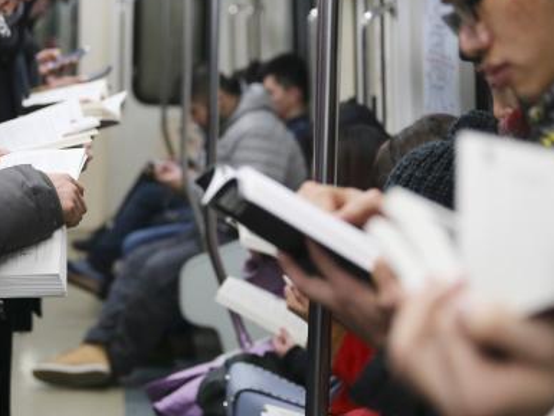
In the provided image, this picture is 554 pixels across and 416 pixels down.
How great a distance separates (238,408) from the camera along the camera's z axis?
325 cm

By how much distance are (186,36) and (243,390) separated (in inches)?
107

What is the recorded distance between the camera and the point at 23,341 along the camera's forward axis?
7.04 meters

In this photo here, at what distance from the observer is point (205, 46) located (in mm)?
11191

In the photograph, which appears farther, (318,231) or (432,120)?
(432,120)

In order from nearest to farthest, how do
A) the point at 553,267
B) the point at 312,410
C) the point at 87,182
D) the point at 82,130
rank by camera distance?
the point at 553,267
the point at 312,410
the point at 82,130
the point at 87,182

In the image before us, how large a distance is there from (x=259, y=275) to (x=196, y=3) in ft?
24.2

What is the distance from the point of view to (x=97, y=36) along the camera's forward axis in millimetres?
11217

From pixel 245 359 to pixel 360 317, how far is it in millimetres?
2292

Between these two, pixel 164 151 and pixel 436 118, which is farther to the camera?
pixel 164 151

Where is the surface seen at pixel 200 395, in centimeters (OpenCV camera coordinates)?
(-23, 58, 368)

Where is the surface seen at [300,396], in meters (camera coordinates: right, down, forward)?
(0.06, 0.53, 3.36)

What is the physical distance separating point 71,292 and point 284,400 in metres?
5.61

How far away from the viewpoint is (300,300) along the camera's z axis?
276 cm

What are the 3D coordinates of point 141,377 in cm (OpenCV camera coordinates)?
(-73, 91, 639)

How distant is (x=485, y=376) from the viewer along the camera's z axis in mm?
918

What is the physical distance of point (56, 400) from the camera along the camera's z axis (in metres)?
5.85

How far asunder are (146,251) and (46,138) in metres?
4.06

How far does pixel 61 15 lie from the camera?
1115cm

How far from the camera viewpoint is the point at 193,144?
8635mm

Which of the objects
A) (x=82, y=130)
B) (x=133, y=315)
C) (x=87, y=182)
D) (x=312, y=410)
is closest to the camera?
(x=312, y=410)

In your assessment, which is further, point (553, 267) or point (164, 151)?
point (164, 151)

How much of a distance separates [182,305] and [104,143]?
6114mm
